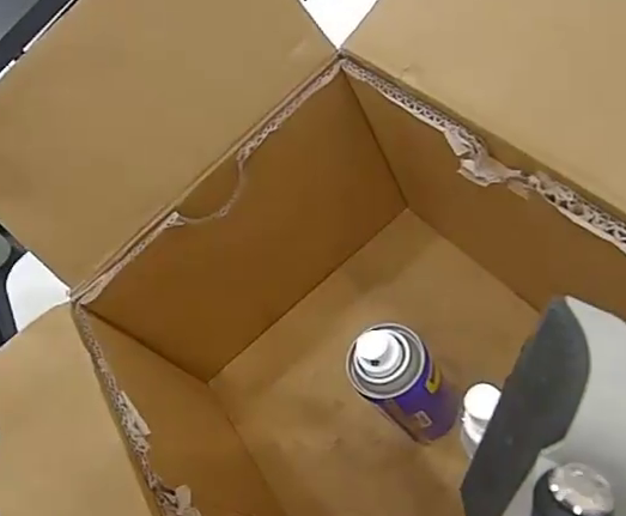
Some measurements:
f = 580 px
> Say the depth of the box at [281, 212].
approximately 16.3 in
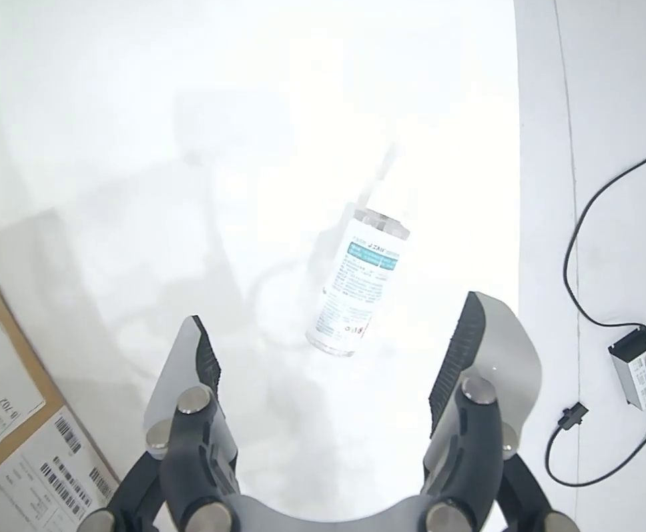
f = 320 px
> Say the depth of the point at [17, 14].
approximately 7.6 in
